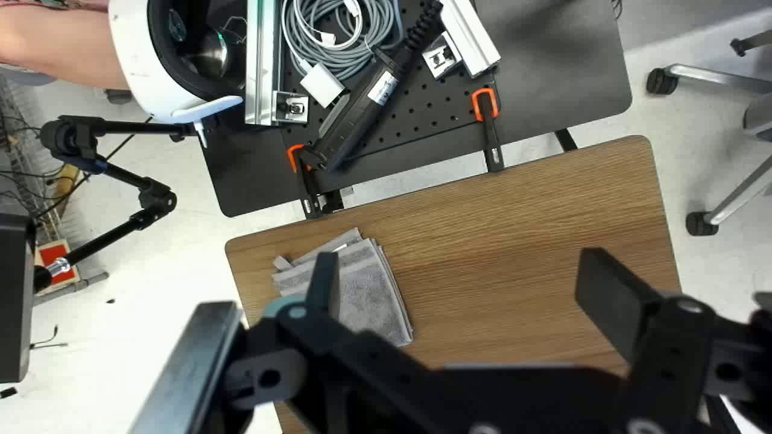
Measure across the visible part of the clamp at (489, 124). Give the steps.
Real size ~ 11.3 cm
Endpoints: (481, 88), (501, 170)
Size in the image = sqrt((501 - 481)**2 + (170 - 88)**2) = 84 px
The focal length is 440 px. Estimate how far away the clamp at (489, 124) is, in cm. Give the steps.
Depth = focal length * real size / size in the image = 440 * 11.3 / 84 = 59.2 cm
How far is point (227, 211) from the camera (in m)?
0.708
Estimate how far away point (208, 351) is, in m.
0.097
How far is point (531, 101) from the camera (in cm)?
58.5
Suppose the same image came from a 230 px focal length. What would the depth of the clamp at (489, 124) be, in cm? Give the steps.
Depth = focal length * real size / size in the image = 230 * 11.3 / 84 = 30.9 cm
